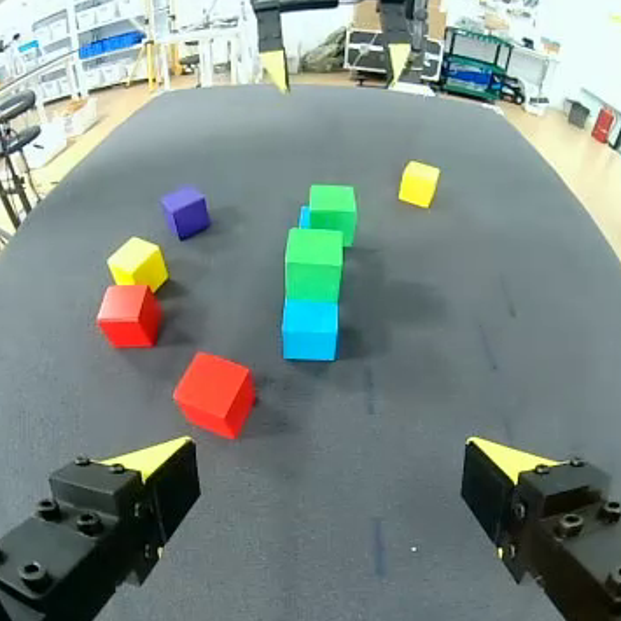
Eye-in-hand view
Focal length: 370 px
The distance from the camera to the red cube @ 128,317 is 191 mm.
The estimated width of the green cube @ 315,249 is 29 mm.
The yellow cube @ 135,265 appears at a camera distance of 218 mm.
